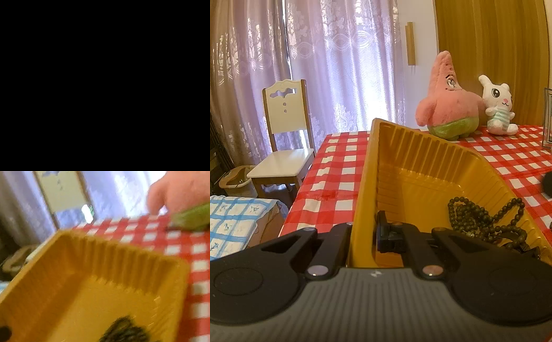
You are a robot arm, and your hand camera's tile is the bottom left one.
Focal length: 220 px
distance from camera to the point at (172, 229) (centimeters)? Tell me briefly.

About 49.0 cm.

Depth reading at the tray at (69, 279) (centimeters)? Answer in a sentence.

The depth is 35.4 cm.

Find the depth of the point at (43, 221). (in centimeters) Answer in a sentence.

Its depth is about 178.0 cm.

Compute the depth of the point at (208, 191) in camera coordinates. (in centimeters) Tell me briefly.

Depth: 38.4 cm.

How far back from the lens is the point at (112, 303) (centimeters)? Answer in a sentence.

It's roughly 32.3 cm from the lens.

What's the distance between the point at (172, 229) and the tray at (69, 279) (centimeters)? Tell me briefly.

Looks like 26.6 cm.

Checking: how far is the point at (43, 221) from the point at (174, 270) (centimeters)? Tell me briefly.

~161.5 cm

